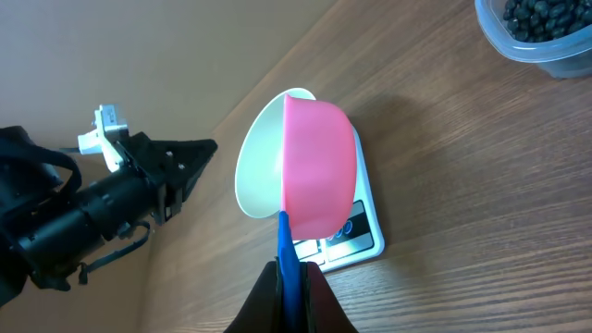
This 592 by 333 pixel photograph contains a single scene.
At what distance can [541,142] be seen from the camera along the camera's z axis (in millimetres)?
244

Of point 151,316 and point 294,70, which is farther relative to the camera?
point 151,316

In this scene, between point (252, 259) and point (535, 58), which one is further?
point (252, 259)

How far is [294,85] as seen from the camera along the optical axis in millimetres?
584

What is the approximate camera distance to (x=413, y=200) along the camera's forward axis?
31.6 centimetres

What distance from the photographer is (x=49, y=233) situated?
244 mm

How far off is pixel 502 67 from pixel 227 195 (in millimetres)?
535

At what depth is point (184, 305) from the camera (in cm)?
65.1

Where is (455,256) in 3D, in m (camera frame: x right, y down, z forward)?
(0.146, 0.081, 0.268)

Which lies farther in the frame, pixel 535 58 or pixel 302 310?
pixel 535 58

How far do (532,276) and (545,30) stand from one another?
0.613ft

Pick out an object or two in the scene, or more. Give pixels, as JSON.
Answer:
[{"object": "pink scoop", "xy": [317, 166]}]

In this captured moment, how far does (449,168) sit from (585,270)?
124mm

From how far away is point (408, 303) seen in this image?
0.939ft

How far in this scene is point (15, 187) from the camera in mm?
234

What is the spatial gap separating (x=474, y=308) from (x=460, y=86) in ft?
0.706

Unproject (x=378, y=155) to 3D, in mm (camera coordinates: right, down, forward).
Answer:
(106, -13, 370)

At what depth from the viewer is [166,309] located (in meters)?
0.725
